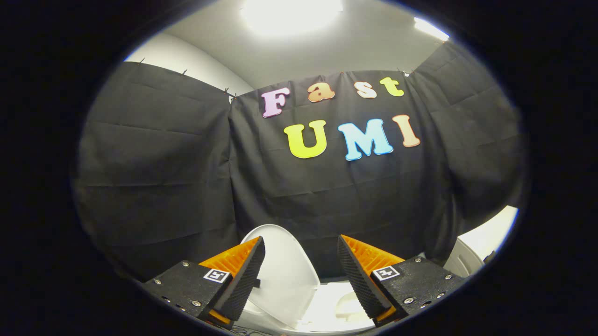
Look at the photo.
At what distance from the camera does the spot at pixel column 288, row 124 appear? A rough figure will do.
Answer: 117 cm
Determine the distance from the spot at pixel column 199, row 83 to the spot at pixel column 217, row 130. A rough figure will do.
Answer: 59 cm
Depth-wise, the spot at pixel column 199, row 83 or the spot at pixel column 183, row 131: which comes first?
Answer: the spot at pixel column 183, row 131
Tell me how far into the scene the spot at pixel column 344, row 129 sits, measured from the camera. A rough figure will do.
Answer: 107 cm
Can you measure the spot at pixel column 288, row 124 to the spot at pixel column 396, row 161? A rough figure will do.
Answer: 89 cm
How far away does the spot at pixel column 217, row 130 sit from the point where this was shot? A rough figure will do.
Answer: 104 cm
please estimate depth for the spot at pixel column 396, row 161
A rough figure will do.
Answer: 96 cm
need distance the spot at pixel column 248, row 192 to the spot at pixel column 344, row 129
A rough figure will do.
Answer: 88 cm
